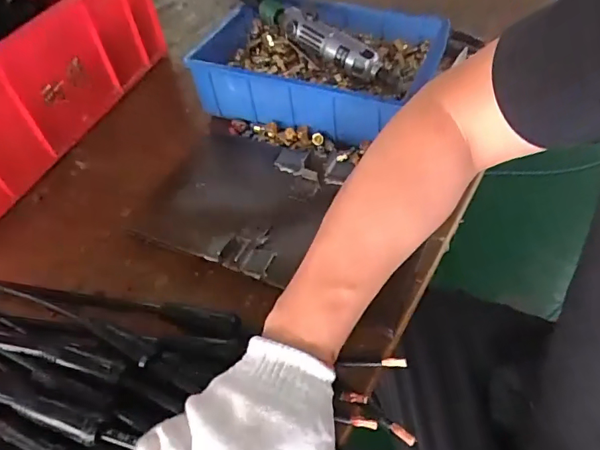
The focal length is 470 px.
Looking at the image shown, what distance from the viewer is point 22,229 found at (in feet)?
1.859

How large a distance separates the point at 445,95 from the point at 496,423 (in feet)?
1.224

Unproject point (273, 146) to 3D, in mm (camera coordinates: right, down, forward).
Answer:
(-31, -94, 567)

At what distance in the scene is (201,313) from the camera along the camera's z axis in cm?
43.8

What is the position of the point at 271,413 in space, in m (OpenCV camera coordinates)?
(-0.018, 0.121, 0.307)

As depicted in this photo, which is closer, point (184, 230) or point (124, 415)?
point (124, 415)

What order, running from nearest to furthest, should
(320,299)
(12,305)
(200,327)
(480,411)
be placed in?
(320,299), (200,327), (12,305), (480,411)

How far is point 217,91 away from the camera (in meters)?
0.604

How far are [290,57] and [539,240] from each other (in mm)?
915

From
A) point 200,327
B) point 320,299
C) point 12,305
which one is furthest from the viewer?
point 12,305

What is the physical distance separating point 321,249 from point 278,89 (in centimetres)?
24.6

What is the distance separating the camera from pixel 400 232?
0.381 m

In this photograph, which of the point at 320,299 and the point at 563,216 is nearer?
the point at 320,299

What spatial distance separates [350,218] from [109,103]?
0.448 meters

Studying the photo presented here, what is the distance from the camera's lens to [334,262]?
358 mm

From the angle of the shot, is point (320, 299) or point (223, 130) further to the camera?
point (223, 130)

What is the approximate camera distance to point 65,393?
0.368 m

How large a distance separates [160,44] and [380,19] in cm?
35.0

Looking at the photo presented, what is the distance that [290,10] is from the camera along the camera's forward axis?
58.5 centimetres

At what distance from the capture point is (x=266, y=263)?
1.511ft

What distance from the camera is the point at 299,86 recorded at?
1.725 ft

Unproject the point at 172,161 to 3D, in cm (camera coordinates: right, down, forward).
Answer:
(-14.5, -7.3, 55.4)

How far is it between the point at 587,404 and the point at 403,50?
17.84 inches
